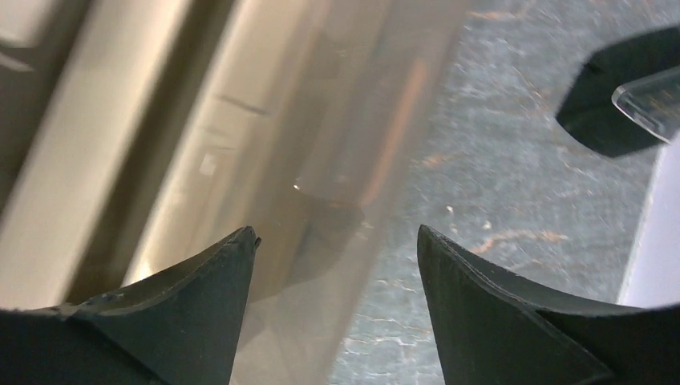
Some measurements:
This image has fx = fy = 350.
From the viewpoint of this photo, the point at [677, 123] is 12.6 inches away.
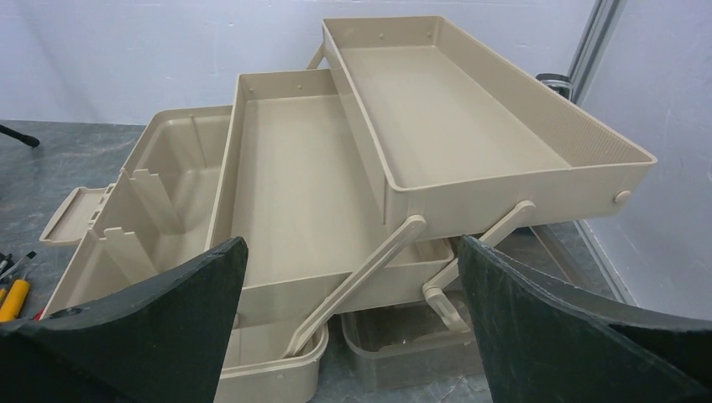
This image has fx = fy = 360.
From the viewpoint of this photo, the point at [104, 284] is 13.5 inches away.
